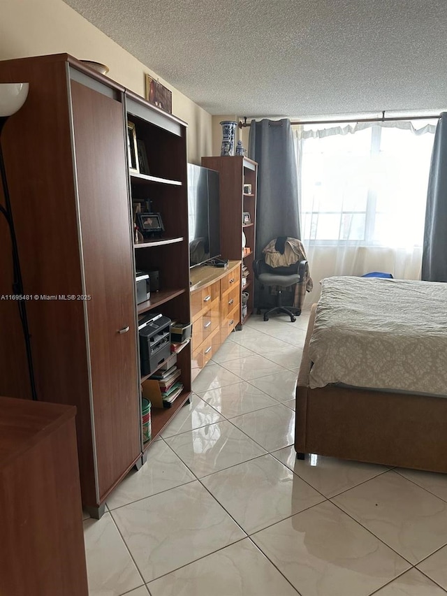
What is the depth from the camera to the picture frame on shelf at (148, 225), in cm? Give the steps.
Edges: (137, 225), (163, 225)
True size across the line of sight ≈ 15.5 cm
Apparent size = 163 - 137 = 26 px
Focal length ≈ 420 px
Distance = focal length · true size / apparent size = 420 · 15.5 / 26 = 250.4 cm
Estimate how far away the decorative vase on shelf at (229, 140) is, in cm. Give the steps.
Edges: (228, 120), (228, 156)
True size across the line of sight ≈ 36.1 cm
Apparent size = 156 - 120 = 36 px
Distance = focal length · true size / apparent size = 420 · 36.1 / 36 = 421.2 cm
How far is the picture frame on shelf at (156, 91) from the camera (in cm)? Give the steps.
Edges: (145, 74), (171, 113)
True size across the line of sight ≈ 37.4 cm
Apparent size = √((171 - 145)² + (113 - 74)²) = 47 px
Distance = focal length · true size / apparent size = 420 · 37.4 / 47 = 334.2 cm
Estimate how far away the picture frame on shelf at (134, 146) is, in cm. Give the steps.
Edges: (130, 121), (134, 171)
True size across the line of sight ≈ 26.3 cm
Apparent size = √((134 - 130)² + (171 - 121)²) = 50 px
Distance = focal length · true size / apparent size = 420 · 26.3 / 50 = 220.9 cm
